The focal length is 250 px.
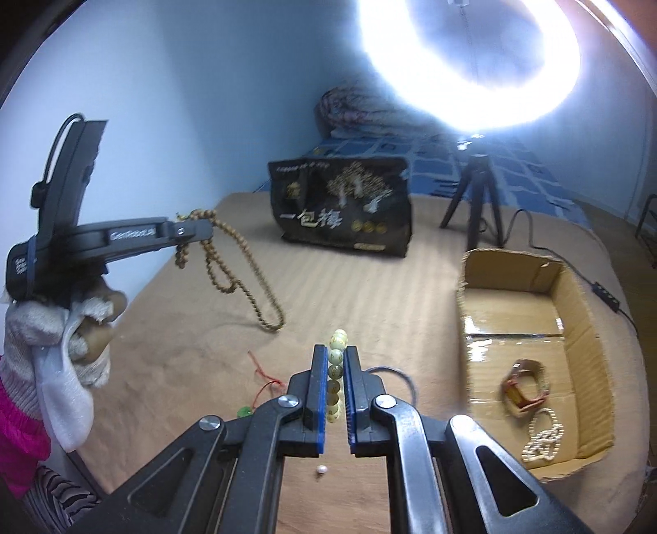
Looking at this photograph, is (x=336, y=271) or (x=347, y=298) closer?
(x=347, y=298)

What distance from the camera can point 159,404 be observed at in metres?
0.27

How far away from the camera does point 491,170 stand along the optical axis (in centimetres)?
27.6

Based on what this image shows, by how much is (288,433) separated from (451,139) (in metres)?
1.17

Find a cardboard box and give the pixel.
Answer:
[575, 288]

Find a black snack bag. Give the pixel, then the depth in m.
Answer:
(345, 210), 0.381 m

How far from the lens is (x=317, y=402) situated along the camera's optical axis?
2.98 inches

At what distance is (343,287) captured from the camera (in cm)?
36.2

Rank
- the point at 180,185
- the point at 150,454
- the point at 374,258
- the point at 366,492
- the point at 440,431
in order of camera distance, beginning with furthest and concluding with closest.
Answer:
the point at 180,185
the point at 374,258
the point at 150,454
the point at 366,492
the point at 440,431

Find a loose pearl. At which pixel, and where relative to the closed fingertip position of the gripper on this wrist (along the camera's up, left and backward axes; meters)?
(320,470), offset (-0.141, 0.010, -0.065)

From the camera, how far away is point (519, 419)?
0.18 m

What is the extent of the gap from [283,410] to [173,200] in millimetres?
613

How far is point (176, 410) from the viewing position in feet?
0.85

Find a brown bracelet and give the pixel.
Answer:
(526, 388)

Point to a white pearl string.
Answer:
(544, 440)

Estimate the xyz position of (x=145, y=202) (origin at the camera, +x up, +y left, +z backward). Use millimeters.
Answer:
(186, 412, -428)

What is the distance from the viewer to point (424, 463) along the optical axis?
1.81 inches

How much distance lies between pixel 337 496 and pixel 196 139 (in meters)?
0.75

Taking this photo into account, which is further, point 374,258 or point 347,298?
point 374,258

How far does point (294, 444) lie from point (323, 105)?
46.75 inches

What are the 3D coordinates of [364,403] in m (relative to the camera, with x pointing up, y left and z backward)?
(-0.038, -0.011, -0.075)

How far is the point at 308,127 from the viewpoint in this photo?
946 millimetres

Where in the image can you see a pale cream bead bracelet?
(336, 366)
